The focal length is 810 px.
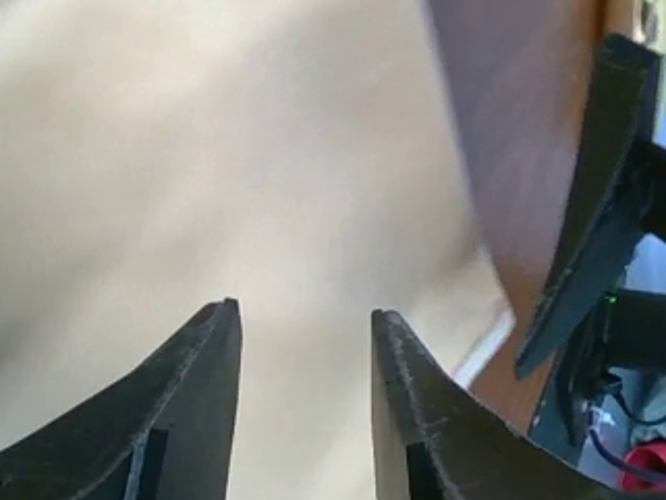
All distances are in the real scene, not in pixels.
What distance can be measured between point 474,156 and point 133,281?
0.224 m

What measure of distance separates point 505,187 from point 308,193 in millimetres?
203

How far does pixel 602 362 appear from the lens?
0.615 m

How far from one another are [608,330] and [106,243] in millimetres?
517

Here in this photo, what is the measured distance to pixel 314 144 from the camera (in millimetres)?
242

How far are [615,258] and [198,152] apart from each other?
0.172m

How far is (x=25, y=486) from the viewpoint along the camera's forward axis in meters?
0.071

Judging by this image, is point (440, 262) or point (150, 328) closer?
point (150, 328)

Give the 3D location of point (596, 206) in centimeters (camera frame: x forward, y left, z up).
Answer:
(26.5, -8.7, 1.5)

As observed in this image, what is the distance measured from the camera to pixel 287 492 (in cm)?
25.1

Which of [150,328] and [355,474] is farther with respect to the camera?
[355,474]

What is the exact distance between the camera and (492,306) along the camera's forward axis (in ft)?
1.344

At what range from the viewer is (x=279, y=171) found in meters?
0.228

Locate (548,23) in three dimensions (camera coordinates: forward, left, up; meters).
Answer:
(0.463, -0.127, 0.133)

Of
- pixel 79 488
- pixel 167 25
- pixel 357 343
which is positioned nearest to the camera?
pixel 79 488

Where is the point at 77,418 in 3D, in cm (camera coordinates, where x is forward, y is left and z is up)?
(9.3, 2.9, -1.9)

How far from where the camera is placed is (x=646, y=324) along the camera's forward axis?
0.605m

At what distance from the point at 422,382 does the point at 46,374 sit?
0.298ft

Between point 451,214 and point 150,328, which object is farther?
point 451,214

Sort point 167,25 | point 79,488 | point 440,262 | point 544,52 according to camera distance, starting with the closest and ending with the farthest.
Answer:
point 79,488
point 167,25
point 440,262
point 544,52

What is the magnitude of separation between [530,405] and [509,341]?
0.258 feet

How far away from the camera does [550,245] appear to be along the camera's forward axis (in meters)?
0.518

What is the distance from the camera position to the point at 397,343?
0.121 meters
